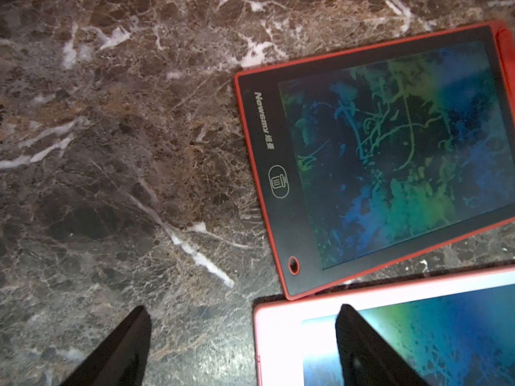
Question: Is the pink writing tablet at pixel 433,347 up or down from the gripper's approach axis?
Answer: down

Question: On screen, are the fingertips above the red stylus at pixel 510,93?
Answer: no

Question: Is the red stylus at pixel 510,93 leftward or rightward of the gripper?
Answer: right

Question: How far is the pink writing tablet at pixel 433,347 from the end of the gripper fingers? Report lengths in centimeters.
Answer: 16.5

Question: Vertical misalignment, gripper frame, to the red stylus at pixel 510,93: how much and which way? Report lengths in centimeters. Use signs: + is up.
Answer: 5.4

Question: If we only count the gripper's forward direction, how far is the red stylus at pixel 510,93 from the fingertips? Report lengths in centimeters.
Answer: 14.0

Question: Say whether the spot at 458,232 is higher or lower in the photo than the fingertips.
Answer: higher

